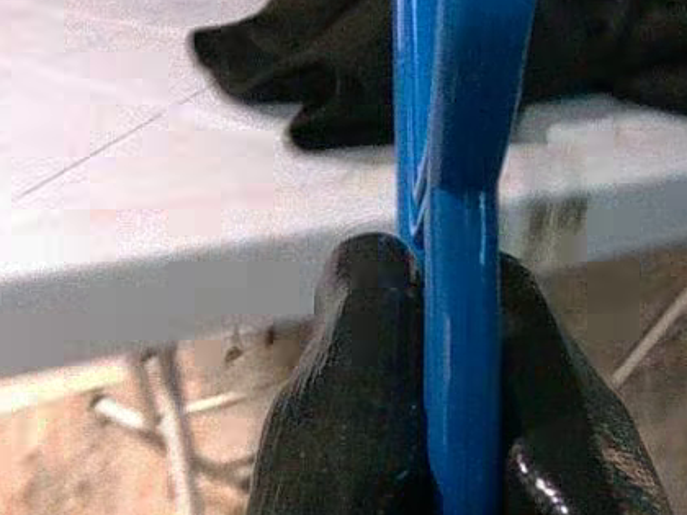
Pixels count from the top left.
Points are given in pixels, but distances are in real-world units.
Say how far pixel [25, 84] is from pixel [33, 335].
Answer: roughly 7.6 inches
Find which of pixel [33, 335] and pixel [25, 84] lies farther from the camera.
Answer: pixel [25, 84]
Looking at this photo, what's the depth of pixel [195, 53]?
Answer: roughly 15.6 inches
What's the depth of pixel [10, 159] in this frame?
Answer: roughly 11.4 inches
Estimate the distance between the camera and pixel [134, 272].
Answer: roughly 9.6 inches
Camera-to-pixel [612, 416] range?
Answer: roughly 2.4 inches
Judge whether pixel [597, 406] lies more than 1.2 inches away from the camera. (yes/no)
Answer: yes
